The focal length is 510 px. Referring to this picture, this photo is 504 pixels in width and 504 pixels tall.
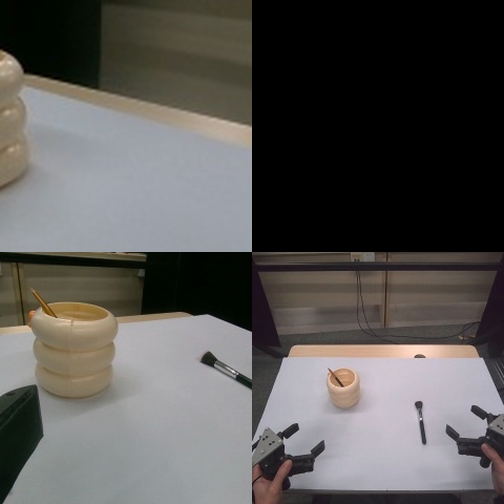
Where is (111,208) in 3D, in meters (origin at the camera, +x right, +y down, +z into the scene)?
(-0.010, 0.063, 0.386)

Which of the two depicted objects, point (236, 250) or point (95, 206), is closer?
point (236, 250)

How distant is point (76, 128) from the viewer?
538 millimetres

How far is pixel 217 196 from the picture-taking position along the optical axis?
401 mm

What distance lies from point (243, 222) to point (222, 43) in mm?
1352

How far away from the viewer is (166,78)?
71.26 inches

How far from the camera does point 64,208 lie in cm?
38.6

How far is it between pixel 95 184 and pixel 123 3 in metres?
1.47

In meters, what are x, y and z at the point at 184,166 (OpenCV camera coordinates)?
(0.053, 0.036, 0.456)

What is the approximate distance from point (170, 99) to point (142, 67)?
0.15 m

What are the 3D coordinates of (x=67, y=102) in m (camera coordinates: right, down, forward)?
(-0.069, -0.026, 0.612)

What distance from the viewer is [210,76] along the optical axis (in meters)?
1.71

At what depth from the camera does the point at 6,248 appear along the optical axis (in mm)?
338

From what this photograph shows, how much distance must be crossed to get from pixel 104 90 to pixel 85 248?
5.384ft

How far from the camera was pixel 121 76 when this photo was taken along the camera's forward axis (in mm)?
1912

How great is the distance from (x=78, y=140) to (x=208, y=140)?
12.8 cm

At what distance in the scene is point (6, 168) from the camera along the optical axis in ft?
1.34

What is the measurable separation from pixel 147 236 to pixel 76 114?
25.0 centimetres

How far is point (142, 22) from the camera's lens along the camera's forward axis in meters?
1.79
